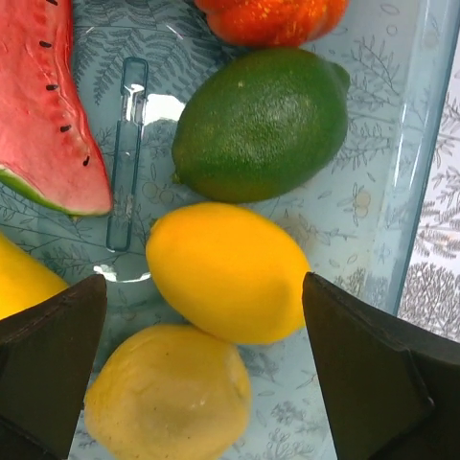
How far does the hand have to reach forward to get level with the yellow lemon at (224, 265)? Give it in centimetres.

1.4

Can you tell me the distance from the gripper's fingers to the blue-tinted tray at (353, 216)? Give it in centimetres.

12.5

Along the approach axis only, how far from the fingertips to the dark green fruit? Give it in centimetres.

5.3

In this wrist-cam shot, is the dark green fruit on the left or the right side of the fingers?

right

Is the arm lined up on the yellow lemon at (224, 265), give or take 3 cm? Reply YES or NO.

YES

